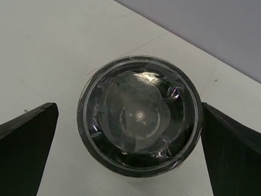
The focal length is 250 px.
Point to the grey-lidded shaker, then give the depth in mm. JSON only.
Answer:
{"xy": [137, 117], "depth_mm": 124}

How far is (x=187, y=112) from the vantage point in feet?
0.410

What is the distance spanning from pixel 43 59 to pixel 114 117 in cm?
19.1

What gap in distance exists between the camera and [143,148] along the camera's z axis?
12.0 cm

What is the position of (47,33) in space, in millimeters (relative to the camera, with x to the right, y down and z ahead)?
(-98, -76, 296)

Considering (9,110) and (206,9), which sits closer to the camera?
(206,9)

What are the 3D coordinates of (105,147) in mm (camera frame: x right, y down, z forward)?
(-12, 23, 120)

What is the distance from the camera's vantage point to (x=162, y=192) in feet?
0.776

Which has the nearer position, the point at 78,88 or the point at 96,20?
the point at 78,88

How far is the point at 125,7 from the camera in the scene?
30.8cm

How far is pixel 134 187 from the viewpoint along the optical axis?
23.8 centimetres

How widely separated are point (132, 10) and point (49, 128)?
0.211 meters

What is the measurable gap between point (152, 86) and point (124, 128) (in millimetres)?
26

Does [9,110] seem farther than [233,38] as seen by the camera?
Yes

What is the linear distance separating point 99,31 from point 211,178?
8.69 inches

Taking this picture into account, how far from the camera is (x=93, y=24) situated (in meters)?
0.299

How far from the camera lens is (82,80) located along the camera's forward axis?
0.275 meters

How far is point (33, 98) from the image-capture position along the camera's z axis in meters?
0.269
